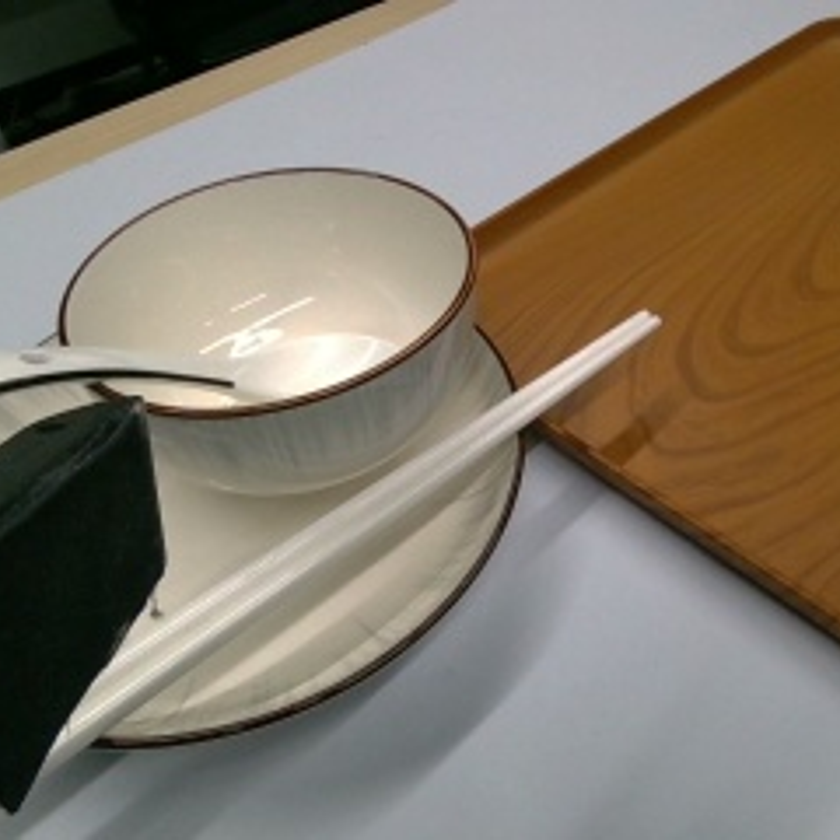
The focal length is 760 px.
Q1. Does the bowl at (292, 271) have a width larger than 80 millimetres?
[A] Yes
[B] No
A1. A

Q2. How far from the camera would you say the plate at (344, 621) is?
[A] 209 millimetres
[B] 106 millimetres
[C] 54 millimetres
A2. A

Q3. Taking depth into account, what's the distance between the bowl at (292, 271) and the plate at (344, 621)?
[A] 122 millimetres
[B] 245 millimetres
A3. A

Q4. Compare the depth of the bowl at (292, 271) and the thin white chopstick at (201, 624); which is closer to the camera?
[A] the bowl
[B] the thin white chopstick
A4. B

